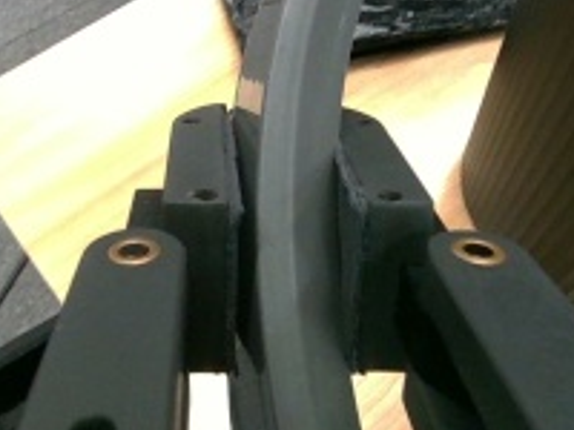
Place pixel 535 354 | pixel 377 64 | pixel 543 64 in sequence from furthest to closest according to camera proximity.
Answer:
pixel 377 64, pixel 543 64, pixel 535 354

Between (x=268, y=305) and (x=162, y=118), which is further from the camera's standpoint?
(x=162, y=118)

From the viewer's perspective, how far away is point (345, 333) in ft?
0.284

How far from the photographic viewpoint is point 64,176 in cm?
47.9

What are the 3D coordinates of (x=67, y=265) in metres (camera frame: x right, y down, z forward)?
(-0.160, 0.036, 0.444)

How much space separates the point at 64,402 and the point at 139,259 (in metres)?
0.023

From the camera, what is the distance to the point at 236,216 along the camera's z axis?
8.3cm

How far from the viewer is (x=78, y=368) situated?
0.058 meters

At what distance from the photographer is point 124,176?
0.481m

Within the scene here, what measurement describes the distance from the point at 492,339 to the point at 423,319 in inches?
0.56

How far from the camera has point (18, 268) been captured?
1119mm

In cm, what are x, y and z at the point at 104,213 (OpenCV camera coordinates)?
(-13.9, -0.1, 46.5)

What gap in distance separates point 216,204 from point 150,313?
20mm

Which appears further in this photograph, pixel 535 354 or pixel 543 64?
pixel 543 64

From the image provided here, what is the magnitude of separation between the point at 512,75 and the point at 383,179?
308 millimetres

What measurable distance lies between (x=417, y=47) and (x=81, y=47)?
0.301m

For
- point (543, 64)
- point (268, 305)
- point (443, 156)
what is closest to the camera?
point (268, 305)

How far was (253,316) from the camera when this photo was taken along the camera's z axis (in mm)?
85

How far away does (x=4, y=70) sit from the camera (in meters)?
1.345

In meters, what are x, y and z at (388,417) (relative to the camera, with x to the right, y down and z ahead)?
(0.062, 0.125, 0.401)

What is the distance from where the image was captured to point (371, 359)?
0.087 m

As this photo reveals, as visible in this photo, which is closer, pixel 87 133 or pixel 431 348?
pixel 431 348

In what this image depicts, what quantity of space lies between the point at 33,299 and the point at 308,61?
3.658 feet
